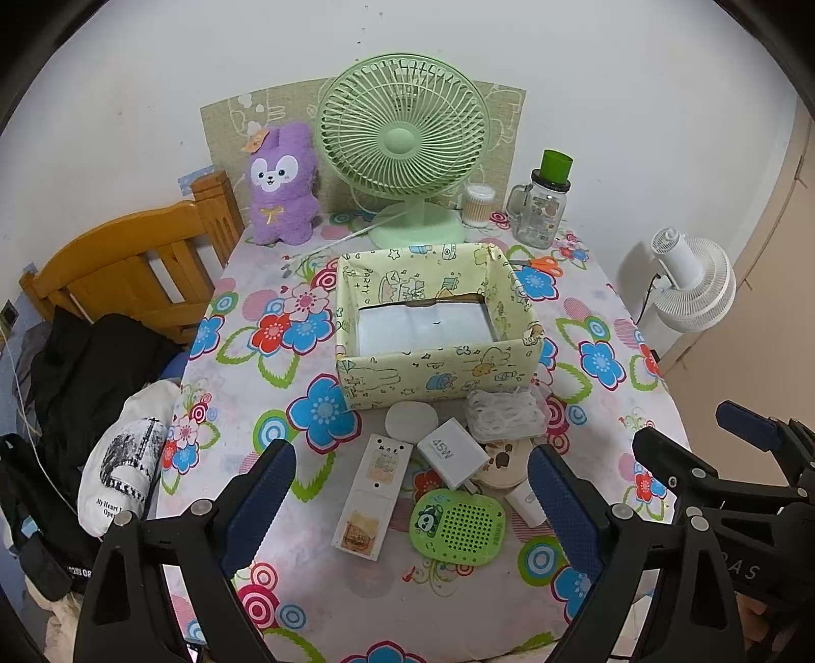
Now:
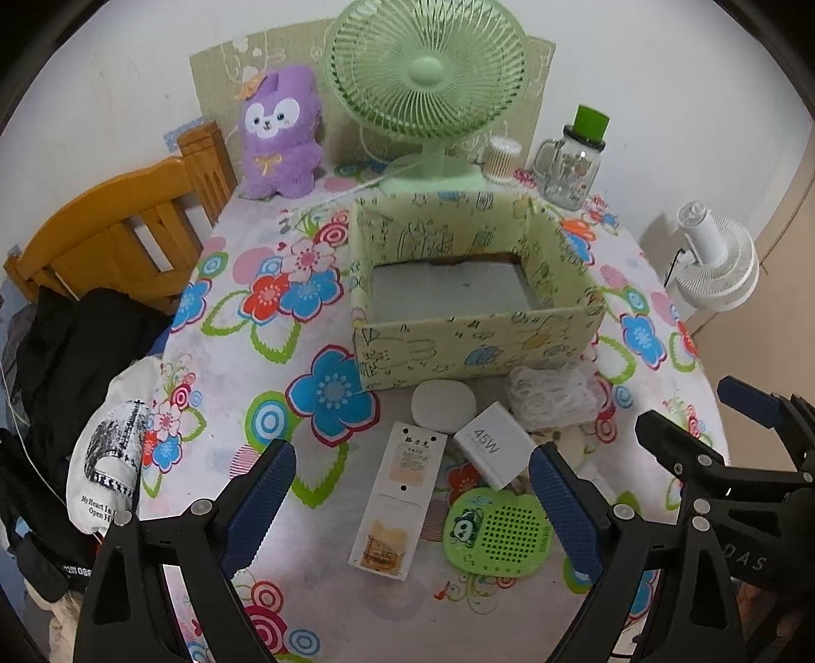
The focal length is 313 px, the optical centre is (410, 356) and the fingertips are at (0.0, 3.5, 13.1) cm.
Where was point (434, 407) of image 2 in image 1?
[403, 422]
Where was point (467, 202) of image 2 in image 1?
[434, 254]
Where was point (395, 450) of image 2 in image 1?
[371, 455]
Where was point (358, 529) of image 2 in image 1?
[340, 517]
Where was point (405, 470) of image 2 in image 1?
[378, 471]
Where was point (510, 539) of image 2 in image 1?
[466, 532]
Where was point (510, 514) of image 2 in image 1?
[466, 511]
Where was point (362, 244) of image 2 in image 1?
[347, 292]
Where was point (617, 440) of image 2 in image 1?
[569, 452]
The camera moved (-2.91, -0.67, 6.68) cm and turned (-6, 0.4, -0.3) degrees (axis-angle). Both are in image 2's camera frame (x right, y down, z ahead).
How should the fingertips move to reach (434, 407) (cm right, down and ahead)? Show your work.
In image 1: (403, 422)
Lens distortion: small
With the camera's turn undone = (403, 422) rotated by (6, -0.4, 0.3) degrees = (401, 388)
Disparity in x = 401 - 434 = -33 px
Pixels from centre = 401 - 410 = -9 px
Depth = (focal length * move right - pixels from centre * move ahead) / disparity = (313 * (-2.91) - (-9) * 6.68) / (-33) = (-910.83 - (-60.12)) / (-33) = -850.71 / (-33) = 25.8 cm
Right of the camera = (x - centre x) * depth / focal length = (434 - 410) * 25.8 / 313 = 2.0 cm
Down from the camera = (y - centre y) * depth / focal length = (407 - 356) * 25.8 / 313 = 4.2 cm
From the fingertips = (right, down, depth) - fingertips = (2.0, 4.2, 25.8) - (0.0, 3.5, 13.1) = (2.0, 0.7, 12.7) cm
Between the fingers? no
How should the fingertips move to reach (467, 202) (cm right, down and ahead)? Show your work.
In image 1: (434, 254)
Lens distortion: too large to triangulate
Depth: about 28.1 cm
Right of the camera: about 5.7 cm
Down from the camera: about -15.3 cm
From the fingertips = (right, down, depth) - fingertips = (5.7, -15.3, 28.1) - (0.0, 3.5, 13.1) = (5.7, -18.8, 15.0) cm
Between the fingers? no
